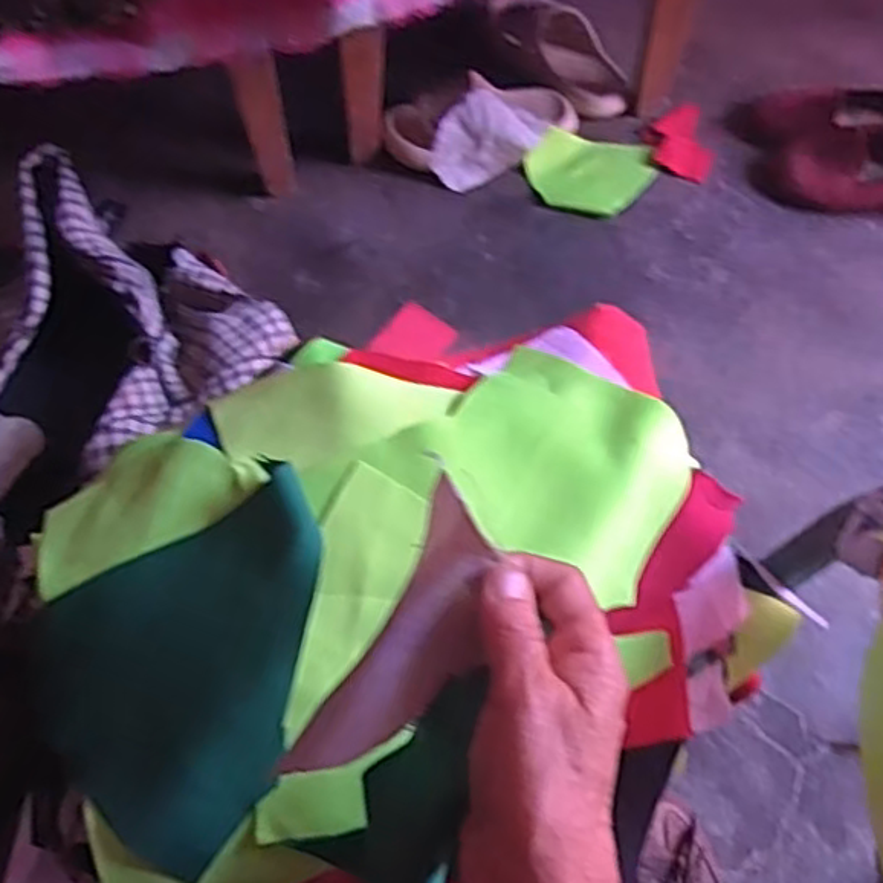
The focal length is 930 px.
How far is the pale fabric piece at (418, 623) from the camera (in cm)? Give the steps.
Edges: (447, 479), (282, 773)
Actual size ≈ 12.6 cm
Size in pixels = sqrt((447 - 282)^2 + (773 - 479)^2) = 337 px
Depth = focal length * actual size / size in pixels = 930 * 12.6 / 337 = 34.8 cm
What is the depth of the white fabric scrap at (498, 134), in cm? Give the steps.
Edges: (516, 107), (443, 185)
Actual size ≈ 11.3 cm
Size in pixels = sqrt((516 - 443)^2 + (185 - 107)^2) = 107 px
Depth = focal length * actual size / size in pixels = 930 * 11.3 / 107 = 98.2 cm
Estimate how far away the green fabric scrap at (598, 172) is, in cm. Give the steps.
Edges: (522, 161), (650, 185)
Actual size ≈ 13.9 cm
Size in pixels = sqrt((650 - 522)^2 + (185 - 161)^2) = 130 px
Depth = focal length * actual size / size in pixels = 930 * 13.9 / 130 = 99.4 cm
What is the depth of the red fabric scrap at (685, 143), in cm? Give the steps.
Edges: (688, 103), (688, 181)
Actual size ≈ 8.4 cm
Size in pixels = 181 - 103 = 78 px
Depth = focal length * actual size / size in pixels = 930 * 8.4 / 78 = 100.2 cm
